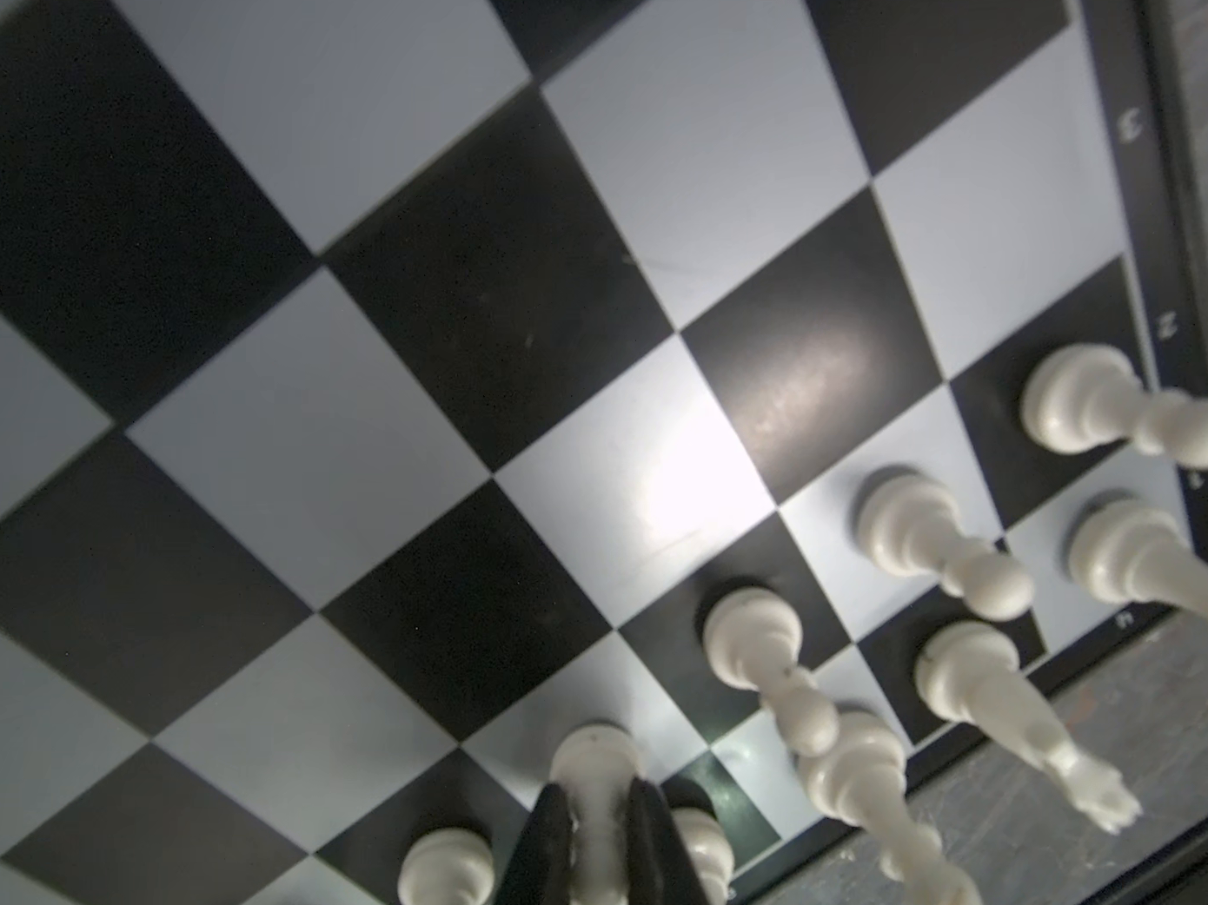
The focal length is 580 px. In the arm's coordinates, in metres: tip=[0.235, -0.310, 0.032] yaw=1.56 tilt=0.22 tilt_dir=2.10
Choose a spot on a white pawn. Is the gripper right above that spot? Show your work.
White pawn: at (595, 758)
Where the gripper would land: (596, 814)
Error right in the image ≈ 0.000 m
Error up in the image ≈ 0.007 m
Image right, in the arm's axes = (cos(yaw), sin(yaw)) = (cos(1.56), sin(1.56)) = (0.011, 1.000)
Image up, in the arm's axes = (-sin(yaw), cos(yaw)) = (-1.000, 0.011)
Move = error right × image right + error up × image up = 0.000 × (0.011, 1.000) + 0.007 × (-1.000, 0.011) = (-0.007, 0.000) m
Target = tip + move = (0.235, -0.310) + (-0.007, 0.000) = (0.228, -0.310) m
Distance to move = √((-0.007)² + 0.000²) = 0.007 m
Lined up (within 0.02 m)? 0.007 < 0.02, so yes
